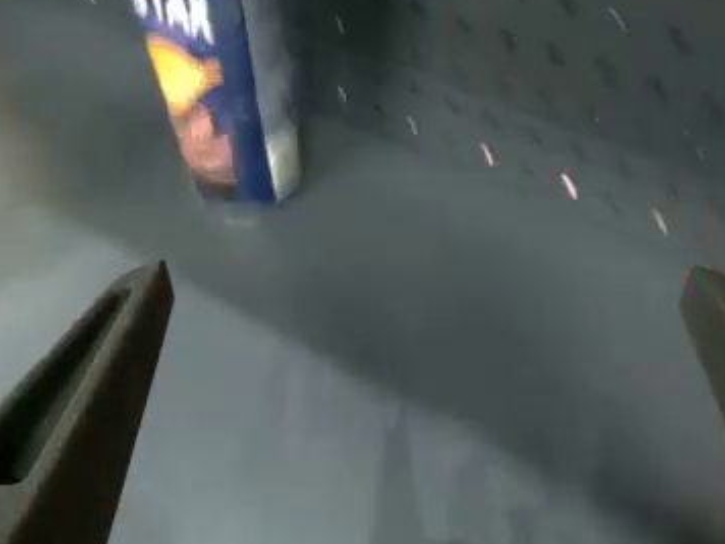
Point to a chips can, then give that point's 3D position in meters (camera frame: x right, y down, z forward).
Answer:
[206, 64], at (-0.072, -0.095, 0.312)

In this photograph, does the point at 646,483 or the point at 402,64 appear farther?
the point at 402,64

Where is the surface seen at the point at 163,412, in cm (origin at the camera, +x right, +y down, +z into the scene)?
(-10.1, 7.1, 33.8)

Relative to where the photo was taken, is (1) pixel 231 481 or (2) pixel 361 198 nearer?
(1) pixel 231 481

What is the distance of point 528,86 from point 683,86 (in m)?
0.08

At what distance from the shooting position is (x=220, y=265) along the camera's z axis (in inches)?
15.47

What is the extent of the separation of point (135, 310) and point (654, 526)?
27.1 cm

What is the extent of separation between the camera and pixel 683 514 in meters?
0.29

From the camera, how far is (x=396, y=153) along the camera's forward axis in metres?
0.42

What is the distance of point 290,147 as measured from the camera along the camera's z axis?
1.257ft

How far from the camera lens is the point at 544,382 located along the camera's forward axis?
0.34 meters

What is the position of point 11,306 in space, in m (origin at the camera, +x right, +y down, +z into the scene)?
(-0.193, 0.019, 0.370)

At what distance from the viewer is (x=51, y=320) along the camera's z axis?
0.36 metres

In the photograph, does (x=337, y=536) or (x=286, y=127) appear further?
(x=286, y=127)

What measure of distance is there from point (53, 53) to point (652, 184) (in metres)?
0.43

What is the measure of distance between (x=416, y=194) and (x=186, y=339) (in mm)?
159

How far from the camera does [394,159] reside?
423 mm

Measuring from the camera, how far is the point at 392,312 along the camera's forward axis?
1.200 ft
